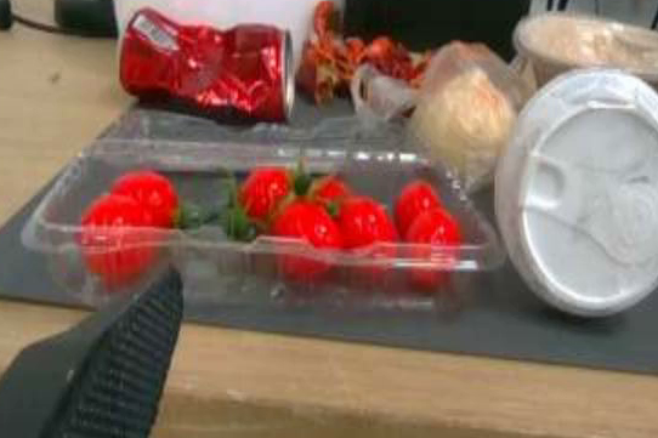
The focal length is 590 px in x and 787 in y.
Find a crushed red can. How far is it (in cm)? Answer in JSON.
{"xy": [216, 73], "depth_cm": 42.7}
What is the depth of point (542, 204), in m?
0.257
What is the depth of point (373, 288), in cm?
25.3
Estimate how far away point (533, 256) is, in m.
0.260
